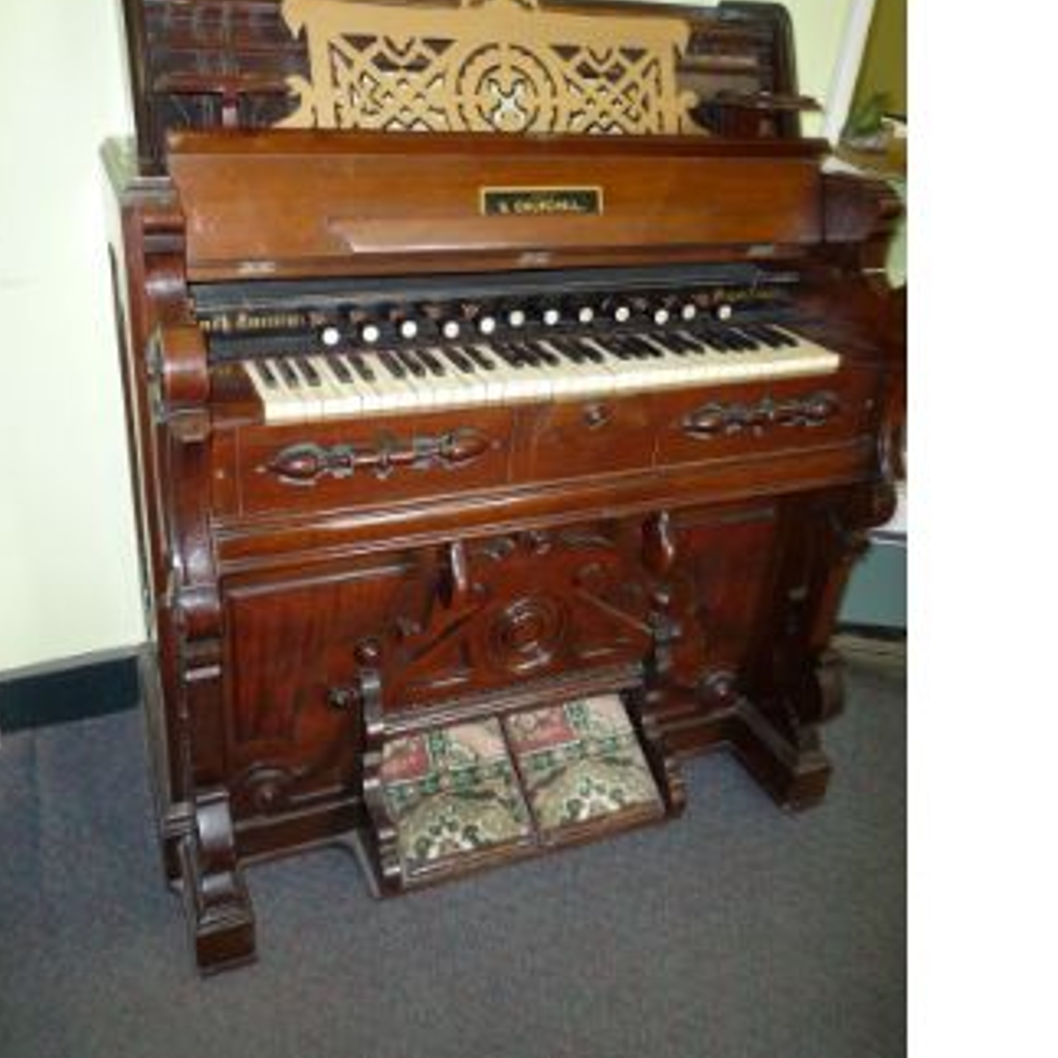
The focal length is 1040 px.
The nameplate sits 1.37 metres from the camera.
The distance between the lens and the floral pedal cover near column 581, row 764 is 1.75 metres.
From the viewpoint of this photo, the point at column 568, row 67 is 1.46 metres away.
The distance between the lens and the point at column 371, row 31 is 1.38 metres.
